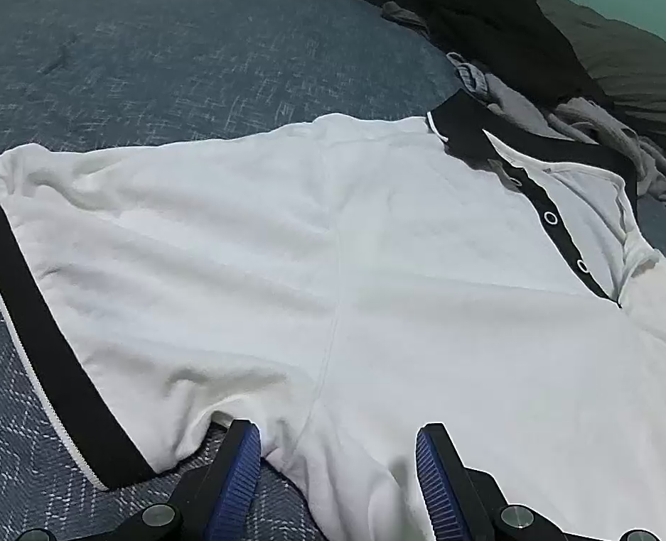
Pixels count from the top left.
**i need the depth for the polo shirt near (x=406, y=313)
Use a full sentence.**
The polo shirt near (x=406, y=313) has a depth from the camera of 18.0 cm.

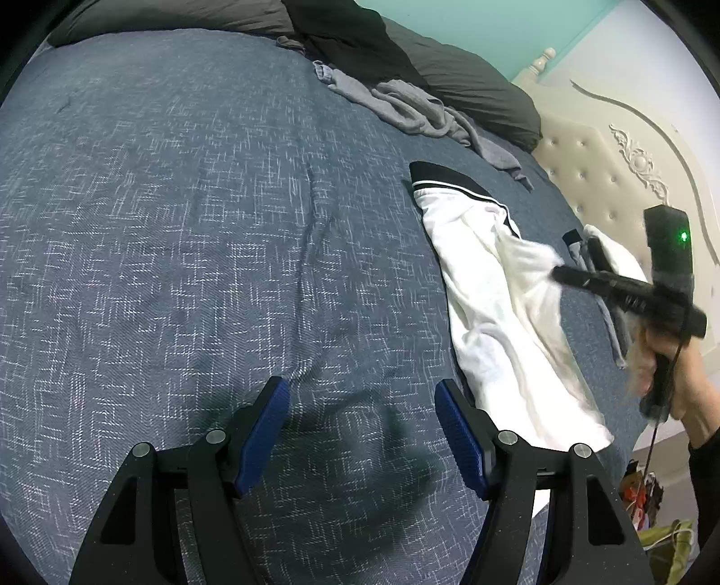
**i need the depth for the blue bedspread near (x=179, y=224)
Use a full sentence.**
The blue bedspread near (x=179, y=224) has a depth from the camera of 16.3 cm.

